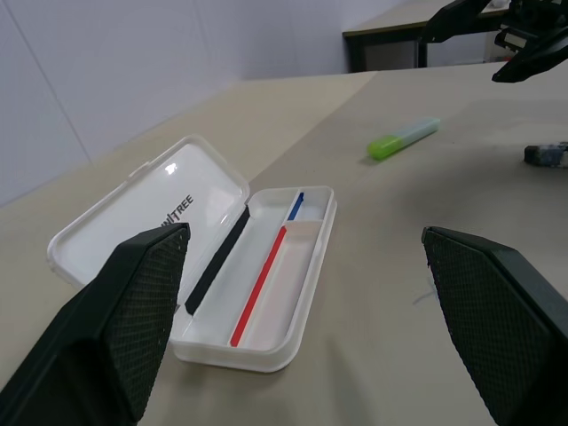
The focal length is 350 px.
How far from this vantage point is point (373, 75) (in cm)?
80.1

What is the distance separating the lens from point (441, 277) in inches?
3.64

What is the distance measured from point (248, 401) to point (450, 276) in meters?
0.145

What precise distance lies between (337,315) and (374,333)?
2.7 centimetres

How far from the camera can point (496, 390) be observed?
0.069 metres

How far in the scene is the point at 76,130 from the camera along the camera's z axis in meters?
0.673

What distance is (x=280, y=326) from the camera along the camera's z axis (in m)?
0.224

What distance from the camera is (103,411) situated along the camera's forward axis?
6.1 cm

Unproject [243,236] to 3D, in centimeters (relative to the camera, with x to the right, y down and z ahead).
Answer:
(-3.6, 2.0, 32.1)

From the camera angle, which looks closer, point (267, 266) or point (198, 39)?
point (267, 266)

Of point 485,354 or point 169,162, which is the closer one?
point 485,354

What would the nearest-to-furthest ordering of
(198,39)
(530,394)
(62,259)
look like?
1. (530,394)
2. (62,259)
3. (198,39)

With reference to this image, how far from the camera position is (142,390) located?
0.226ft

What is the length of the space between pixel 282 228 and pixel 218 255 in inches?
2.35

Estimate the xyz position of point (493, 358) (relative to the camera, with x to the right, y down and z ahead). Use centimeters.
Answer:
(4.3, 2.9, 7.0)

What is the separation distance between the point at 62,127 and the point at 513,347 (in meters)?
0.772

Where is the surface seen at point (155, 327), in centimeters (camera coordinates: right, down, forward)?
(-2.7, 2.4, 7.5)

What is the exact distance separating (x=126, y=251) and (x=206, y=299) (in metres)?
0.196

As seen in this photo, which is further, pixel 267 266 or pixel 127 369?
pixel 267 266

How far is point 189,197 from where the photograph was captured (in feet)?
0.932

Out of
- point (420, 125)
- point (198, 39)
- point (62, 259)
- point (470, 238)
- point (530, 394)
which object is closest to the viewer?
point (530, 394)

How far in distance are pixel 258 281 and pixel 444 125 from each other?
34.9 cm

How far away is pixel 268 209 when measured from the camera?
1.165 ft
